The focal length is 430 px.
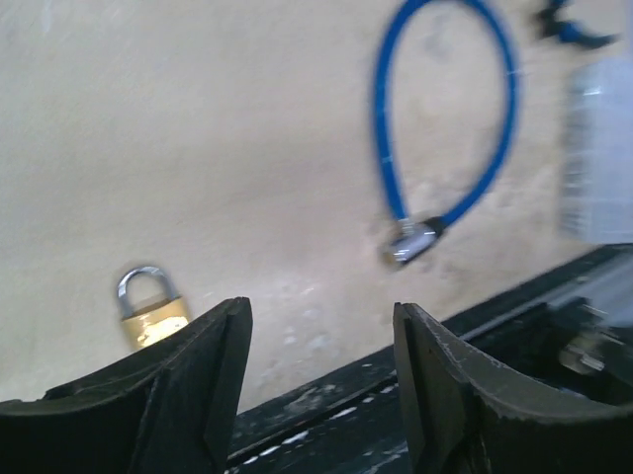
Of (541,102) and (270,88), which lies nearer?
(270,88)

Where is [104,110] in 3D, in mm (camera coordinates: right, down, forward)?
(-121, -73, 250)

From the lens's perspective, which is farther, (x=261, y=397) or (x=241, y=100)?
(x=261, y=397)

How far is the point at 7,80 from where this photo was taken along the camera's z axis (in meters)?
0.228

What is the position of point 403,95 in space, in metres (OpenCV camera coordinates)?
(0.073, -0.119, 0.353)

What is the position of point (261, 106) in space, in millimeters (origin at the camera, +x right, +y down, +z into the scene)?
(-37, -90, 295)

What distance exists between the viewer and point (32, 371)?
243mm

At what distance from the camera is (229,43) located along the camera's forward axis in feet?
0.922

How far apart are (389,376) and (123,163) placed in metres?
0.267

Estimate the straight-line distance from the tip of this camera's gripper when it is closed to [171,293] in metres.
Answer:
0.158

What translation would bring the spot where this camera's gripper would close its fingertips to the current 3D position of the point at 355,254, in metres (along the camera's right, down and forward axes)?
(0.030, -0.012, 0.194)

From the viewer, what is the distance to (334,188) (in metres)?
0.328

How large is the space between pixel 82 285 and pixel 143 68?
13.2 centimetres

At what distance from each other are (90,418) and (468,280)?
39.8 centimetres

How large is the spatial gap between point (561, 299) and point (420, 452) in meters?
0.479

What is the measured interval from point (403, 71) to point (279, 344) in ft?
0.793

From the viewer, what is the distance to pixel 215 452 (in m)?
0.106

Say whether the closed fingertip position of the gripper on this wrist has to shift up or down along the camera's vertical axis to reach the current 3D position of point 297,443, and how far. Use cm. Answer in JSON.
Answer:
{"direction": "down", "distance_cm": 13.4}

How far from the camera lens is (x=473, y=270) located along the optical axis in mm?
413

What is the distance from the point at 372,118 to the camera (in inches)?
13.35

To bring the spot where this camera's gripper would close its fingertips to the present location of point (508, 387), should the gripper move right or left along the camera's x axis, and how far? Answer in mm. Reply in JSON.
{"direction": "right", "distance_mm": 32}

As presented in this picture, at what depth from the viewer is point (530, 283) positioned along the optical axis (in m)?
0.459

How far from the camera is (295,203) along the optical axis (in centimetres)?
31.3

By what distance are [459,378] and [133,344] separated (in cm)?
23.2

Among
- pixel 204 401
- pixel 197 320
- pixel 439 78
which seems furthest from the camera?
pixel 439 78

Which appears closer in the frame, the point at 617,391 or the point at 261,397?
the point at 617,391

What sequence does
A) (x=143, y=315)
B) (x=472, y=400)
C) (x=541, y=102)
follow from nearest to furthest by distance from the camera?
(x=472, y=400)
(x=143, y=315)
(x=541, y=102)
